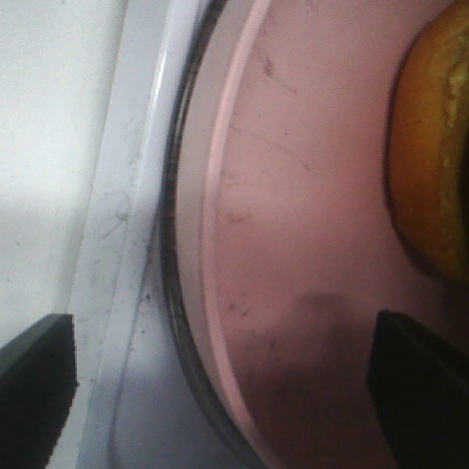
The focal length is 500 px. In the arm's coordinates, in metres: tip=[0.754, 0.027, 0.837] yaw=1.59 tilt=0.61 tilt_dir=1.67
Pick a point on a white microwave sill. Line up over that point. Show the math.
White microwave sill: pixel (129, 248)
Going straight down, the gripper lands at: (169, 307)
Gap right in the image ≈ -0.010 m
Gap up in the image ≈ 0.018 m
Image right, in the arm's axes = (cos(yaw), sin(yaw)) = (cos(1.59), sin(1.59)) = (-0.019, 1.000)
Image up, in the arm's axes = (-sin(yaw), cos(yaw)) = (-1.000, -0.019)
Move = gap right × image right + gap up × image up = -0.010 × (-0.019, 1.000) + 0.018 × (-1.000, -0.019) = (-0.018, -0.010) m
Target = tip + move = (0.754, 0.027) + (-0.018, -0.010) = (0.736, 0.017) m
Length of the move = √((-0.018)² + (-0.010)²) = 0.021 m
Lined up to begin with (within 0.02 m)? 0.021 ≥ 0.02, so no
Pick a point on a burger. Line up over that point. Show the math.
Burger: pixel (463, 149)
Going straight down, the gripper lands at: (169, 307)
Gap right in the image ≈ 0.085 m
Gap up in the image ≈ 0.041 m
Image right, in the arm's axes = (cos(yaw), sin(yaw)) = (cos(1.59), sin(1.59)) = (-0.019, 1.000)
Image up, in the arm's axes = (-sin(yaw), cos(yaw)) = (-1.000, -0.019)
Move = gap right × image right + gap up × image up = 0.085 × (-0.019, 1.000) + 0.041 × (-1.000, -0.019) = (-0.043, 0.084) m
Target = tip + move = (0.754, 0.027) + (-0.043, 0.084) = (0.711, 0.111) m
Length of the move = √((-0.043)² + 0.084²) = 0.094 m
Lined up to begin with (within 0.02 m)? 0.094 ≥ 0.02, so no
